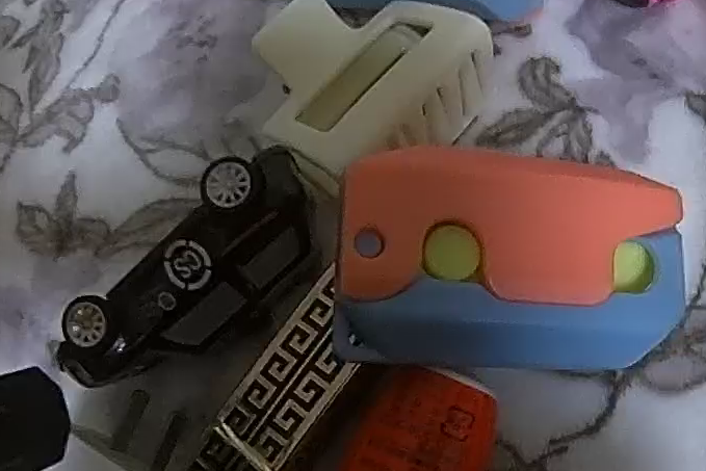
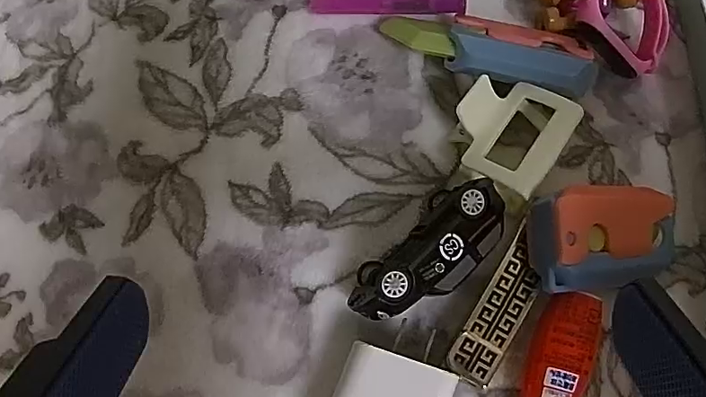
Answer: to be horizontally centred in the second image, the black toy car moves left.
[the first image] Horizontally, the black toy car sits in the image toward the left.
